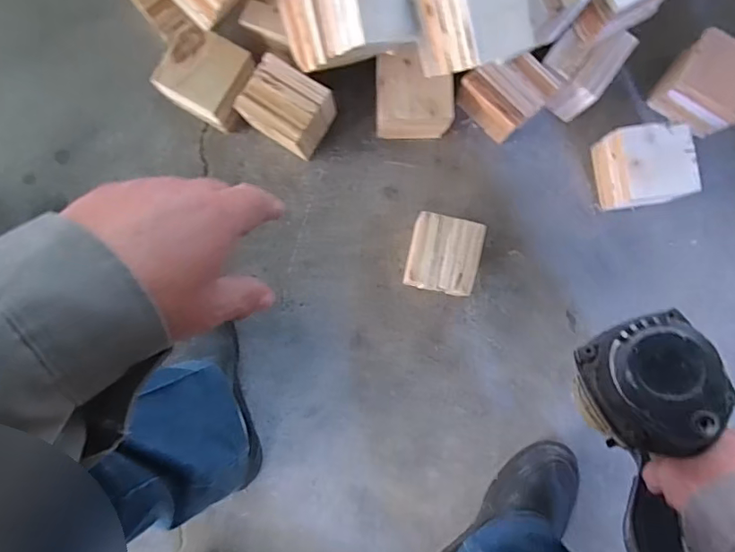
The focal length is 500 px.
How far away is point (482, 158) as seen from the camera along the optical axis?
27.99 inches

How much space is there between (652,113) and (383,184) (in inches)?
15.75

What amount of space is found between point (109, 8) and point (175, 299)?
28.35 inches

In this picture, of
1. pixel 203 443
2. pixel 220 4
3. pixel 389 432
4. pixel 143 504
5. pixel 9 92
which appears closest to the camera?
pixel 143 504

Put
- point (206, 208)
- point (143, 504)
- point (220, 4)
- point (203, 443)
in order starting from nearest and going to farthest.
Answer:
1. point (206, 208)
2. point (143, 504)
3. point (203, 443)
4. point (220, 4)

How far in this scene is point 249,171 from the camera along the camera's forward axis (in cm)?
72.7

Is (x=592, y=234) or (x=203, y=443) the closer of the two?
(x=203, y=443)

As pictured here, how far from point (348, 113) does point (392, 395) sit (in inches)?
15.85

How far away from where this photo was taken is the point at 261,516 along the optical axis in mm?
686

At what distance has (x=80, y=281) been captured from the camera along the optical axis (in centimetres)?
21.8

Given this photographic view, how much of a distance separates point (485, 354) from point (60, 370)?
56.9cm

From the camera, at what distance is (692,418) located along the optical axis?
1.278ft

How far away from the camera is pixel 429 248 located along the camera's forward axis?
0.611m

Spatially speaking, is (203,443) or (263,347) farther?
(263,347)

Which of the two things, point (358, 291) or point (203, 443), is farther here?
point (358, 291)

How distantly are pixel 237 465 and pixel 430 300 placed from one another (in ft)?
1.063

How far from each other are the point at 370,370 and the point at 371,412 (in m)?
0.058

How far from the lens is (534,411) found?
69.4 centimetres

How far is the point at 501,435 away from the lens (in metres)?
0.693

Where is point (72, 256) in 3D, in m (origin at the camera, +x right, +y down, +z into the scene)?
(-0.130, -0.008, 0.221)

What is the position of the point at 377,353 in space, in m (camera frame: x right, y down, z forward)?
(0.014, 0.108, 0.696)

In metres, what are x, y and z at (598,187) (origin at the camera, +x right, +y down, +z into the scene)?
(0.323, -0.124, 0.703)

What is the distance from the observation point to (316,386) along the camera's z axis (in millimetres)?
691
